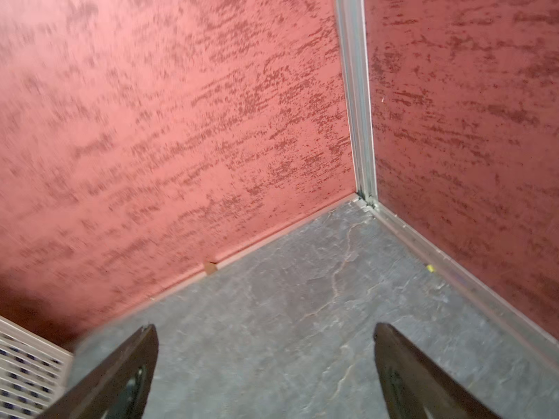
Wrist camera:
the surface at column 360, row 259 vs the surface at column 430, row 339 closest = surface at column 430, row 339
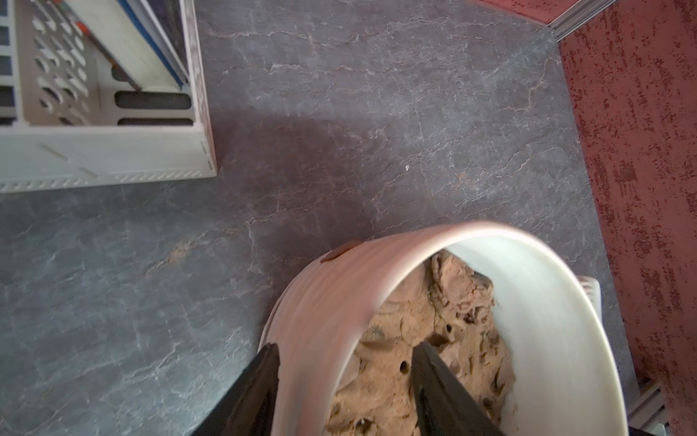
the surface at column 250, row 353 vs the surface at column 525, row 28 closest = surface at column 250, row 353
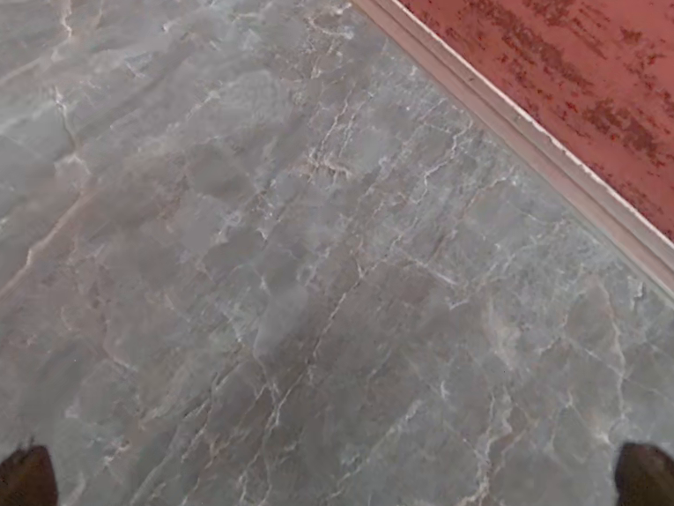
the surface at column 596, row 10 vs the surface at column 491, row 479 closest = surface at column 491, row 479
